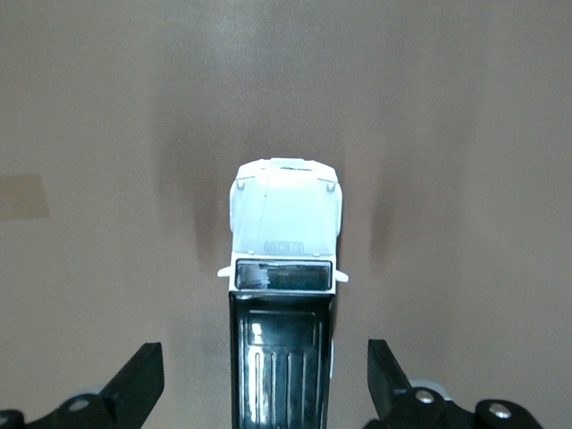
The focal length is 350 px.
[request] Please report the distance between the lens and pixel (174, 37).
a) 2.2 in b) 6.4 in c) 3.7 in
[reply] b)
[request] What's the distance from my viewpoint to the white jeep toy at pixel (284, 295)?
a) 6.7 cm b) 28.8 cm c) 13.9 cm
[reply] c)
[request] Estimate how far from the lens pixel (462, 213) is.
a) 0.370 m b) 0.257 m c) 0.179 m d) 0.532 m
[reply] c)
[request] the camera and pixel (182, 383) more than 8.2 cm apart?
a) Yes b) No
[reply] a)
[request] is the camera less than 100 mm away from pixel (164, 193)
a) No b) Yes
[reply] a)
